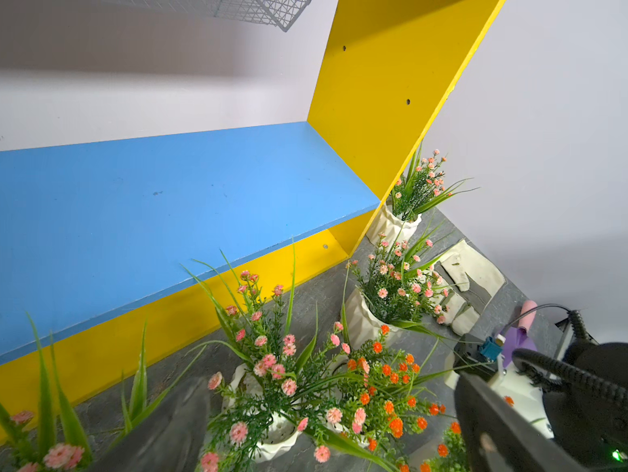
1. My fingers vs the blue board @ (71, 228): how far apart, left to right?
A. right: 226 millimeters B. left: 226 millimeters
B
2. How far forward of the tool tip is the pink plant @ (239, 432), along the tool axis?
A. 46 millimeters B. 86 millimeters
A
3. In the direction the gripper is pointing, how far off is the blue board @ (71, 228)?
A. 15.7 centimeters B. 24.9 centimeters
A
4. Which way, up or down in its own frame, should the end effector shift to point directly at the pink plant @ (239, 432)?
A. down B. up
A
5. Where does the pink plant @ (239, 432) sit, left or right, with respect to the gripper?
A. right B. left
B
